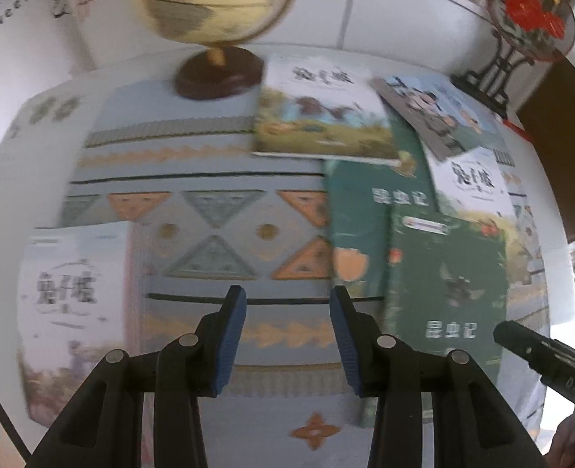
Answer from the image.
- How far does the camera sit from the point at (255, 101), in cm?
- The depth is 30.0 cm.
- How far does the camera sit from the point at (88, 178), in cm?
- The depth is 24.7 cm.
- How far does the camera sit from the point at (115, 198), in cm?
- The depth is 24.1 cm.
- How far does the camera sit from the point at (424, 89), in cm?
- The depth is 33.2 cm.
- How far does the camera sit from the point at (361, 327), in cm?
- The depth is 8.6 cm.
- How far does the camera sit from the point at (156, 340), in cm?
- The depth is 19.7 cm.
